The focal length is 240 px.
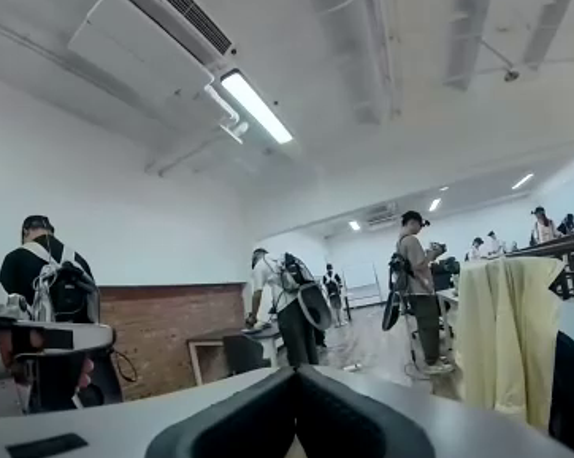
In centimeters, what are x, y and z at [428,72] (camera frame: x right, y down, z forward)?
(207.6, -238.8, 297.0)

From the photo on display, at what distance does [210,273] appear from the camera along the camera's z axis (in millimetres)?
3422

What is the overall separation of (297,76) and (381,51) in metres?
1.025

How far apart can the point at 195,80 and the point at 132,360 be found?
2730 millimetres

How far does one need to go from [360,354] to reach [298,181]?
9.983ft

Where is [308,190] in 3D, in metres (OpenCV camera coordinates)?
(0.365, -0.661, 4.143)

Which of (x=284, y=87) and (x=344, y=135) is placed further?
(x=344, y=135)

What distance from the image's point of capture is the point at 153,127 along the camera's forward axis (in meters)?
2.689

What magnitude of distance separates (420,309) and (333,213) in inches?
84.07

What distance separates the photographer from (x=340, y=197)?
3913 millimetres

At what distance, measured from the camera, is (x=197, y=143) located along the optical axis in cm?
255.4

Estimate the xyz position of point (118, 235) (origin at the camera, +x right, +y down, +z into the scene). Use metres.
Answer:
(-1.823, 0.044, 2.331)

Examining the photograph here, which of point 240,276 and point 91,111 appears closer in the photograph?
point 91,111

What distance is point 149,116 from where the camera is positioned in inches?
99.40

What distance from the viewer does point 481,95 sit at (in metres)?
3.111

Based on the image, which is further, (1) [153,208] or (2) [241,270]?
(2) [241,270]

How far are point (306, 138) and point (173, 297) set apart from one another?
123.93 inches

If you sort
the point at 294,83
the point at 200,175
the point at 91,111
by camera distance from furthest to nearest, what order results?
the point at 200,175, the point at 294,83, the point at 91,111

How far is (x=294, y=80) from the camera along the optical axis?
2764 mm

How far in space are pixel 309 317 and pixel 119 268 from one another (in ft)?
6.649

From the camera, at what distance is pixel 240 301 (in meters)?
3.892

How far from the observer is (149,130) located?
2.722 metres

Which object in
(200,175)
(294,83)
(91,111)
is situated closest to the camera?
(91,111)
